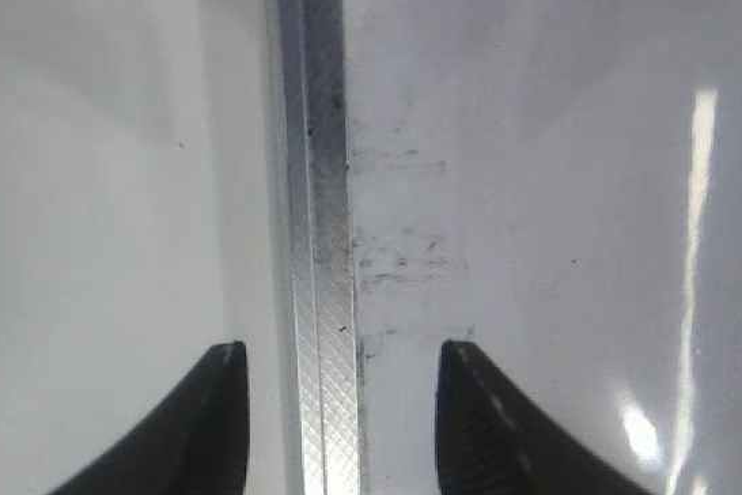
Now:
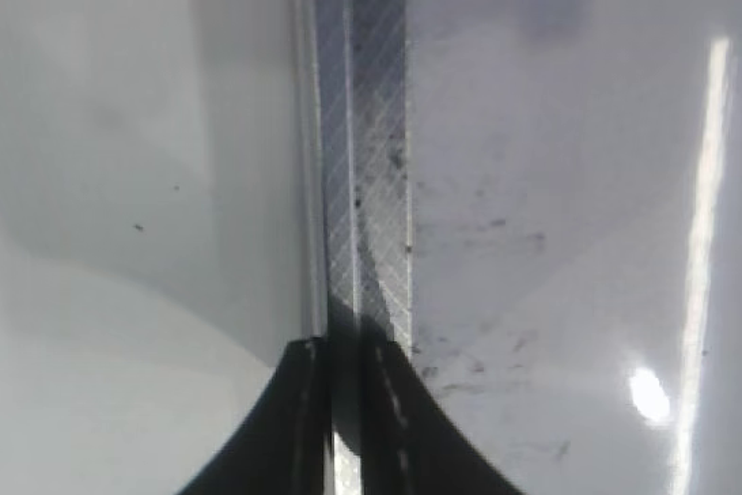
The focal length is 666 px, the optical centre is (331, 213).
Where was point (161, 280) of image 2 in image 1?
[171, 189]
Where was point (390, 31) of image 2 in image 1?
[333, 13]
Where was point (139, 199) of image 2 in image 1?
[159, 127]
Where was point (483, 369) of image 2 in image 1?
[405, 263]
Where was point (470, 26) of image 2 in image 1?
[387, 12]
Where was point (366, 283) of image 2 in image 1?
[317, 191]
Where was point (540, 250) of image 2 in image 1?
[442, 174]
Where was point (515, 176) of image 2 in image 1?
[422, 118]
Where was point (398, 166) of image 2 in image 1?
[339, 107]
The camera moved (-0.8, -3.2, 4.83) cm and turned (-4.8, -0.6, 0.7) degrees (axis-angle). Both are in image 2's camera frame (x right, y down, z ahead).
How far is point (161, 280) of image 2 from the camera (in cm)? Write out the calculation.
In image 1: (171, 189)
Lens distortion: small
With the camera's turn undone = (171, 189) rotated by (4.8, 0.6, -0.7) degrees = (177, 135)
Disparity in y = 135 - 280 = -145 px
Pixels from centre = 135 - 213 = -78 px
Depth = (focal length · move down - pixels from centre · move ahead) / disparity = (666 · (-3.2) - (-78) · 4.83) / (-145) = (-2131.2 - (-376.74)) / (-145) = -1754.46 / (-145) = 12.1 cm
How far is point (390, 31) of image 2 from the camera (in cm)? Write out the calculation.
In image 1: (333, 13)
Lens distortion: small
With the camera's turn undone = (333, 13) rotated by (4.8, 0.6, -0.7) degrees = (337, -50)
Disparity in y = -50 - 31 = -81 px
Pixels from centre = -50 - 213 = -263 px
Depth = (focal length · move down - pixels from centre · move ahead) / disparity = (666 · (-3.2) - (-263) · 4.83) / (-81) = (-2131.2 - (-1270.29)) / (-81) = -860.91 / (-81) = 10.6 cm
